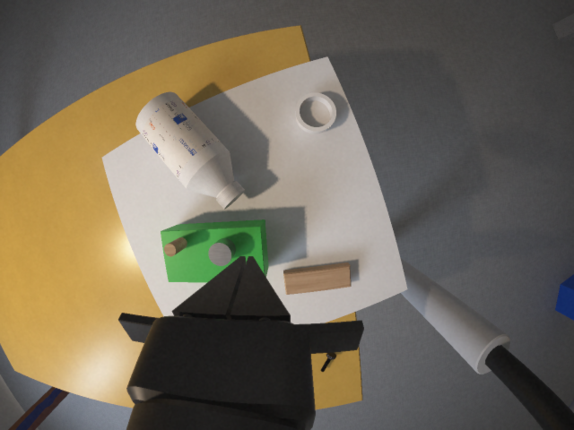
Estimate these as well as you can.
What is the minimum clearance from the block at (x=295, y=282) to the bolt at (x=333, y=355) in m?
Roughly 0.102 m.
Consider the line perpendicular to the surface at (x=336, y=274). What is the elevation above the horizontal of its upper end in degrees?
Roughly 90°.
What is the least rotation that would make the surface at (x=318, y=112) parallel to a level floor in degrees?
Roughly 0°.
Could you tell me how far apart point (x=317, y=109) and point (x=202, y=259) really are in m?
Roughly 0.211 m.
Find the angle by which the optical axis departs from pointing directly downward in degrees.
Roughly 7°.
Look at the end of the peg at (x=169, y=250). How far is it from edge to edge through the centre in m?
Roughly 0.013 m.
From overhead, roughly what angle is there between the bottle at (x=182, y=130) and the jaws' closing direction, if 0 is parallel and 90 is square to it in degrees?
Roughly 49°.
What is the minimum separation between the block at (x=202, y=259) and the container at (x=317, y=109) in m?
Roughly 0.112 m.
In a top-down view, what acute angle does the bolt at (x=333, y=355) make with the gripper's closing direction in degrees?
Roughly 68°.
